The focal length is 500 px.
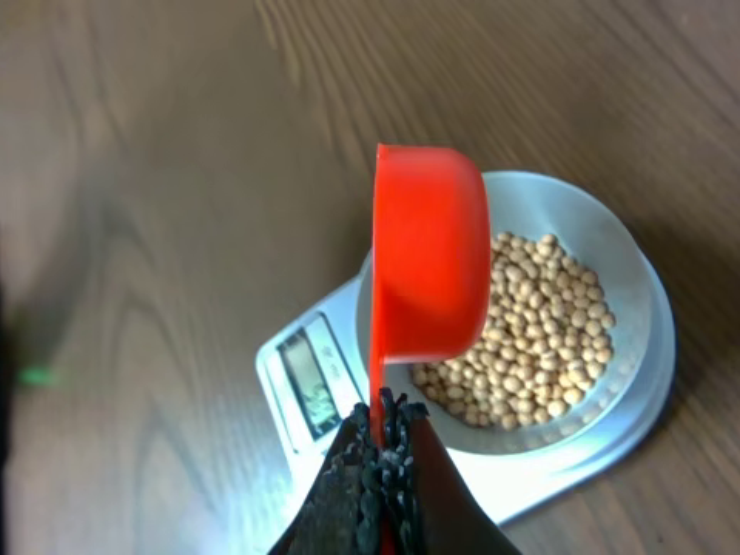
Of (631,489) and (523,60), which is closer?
(631,489)

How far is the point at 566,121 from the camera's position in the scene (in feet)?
0.997

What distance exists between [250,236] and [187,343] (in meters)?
0.093

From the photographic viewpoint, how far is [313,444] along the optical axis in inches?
11.30

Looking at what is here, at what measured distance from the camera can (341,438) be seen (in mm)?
90

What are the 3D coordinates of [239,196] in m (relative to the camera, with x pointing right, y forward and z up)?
(-0.105, 0.403, 0.065)

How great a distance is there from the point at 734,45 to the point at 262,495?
0.380 meters

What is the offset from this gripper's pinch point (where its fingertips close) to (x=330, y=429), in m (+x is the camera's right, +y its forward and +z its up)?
(-0.022, 0.188, -0.052)

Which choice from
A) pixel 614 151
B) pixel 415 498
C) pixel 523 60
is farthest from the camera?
pixel 523 60

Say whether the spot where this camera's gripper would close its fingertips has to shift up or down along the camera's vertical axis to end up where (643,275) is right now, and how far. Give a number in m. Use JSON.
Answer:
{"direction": "up", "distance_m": 0.035}

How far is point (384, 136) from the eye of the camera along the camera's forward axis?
1.181 feet

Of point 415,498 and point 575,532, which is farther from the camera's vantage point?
point 575,532

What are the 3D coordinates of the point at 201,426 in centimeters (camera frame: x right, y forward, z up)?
(-11.7, 34.6, -10.3)

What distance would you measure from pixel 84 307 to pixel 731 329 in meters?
0.473

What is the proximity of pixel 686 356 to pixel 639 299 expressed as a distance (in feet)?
0.263

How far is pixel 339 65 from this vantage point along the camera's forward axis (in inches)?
15.89

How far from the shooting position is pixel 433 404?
22.9cm

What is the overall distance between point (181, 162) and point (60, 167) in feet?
0.615

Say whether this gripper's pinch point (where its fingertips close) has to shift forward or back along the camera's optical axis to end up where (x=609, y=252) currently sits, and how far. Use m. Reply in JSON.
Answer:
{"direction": "forward", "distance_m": 0.104}

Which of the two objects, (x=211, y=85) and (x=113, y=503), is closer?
(x=113, y=503)

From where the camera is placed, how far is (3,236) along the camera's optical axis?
21.31 inches

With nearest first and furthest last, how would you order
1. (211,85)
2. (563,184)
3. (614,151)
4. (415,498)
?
(415,498) → (563,184) → (614,151) → (211,85)

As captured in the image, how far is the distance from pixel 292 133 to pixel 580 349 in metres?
0.283

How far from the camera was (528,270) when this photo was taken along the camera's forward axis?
0.757 ft

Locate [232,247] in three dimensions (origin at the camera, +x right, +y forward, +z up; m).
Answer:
(-0.107, 0.388, 0.023)

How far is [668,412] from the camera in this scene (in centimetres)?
23.3

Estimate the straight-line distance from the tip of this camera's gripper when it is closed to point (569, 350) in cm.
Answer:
14.7
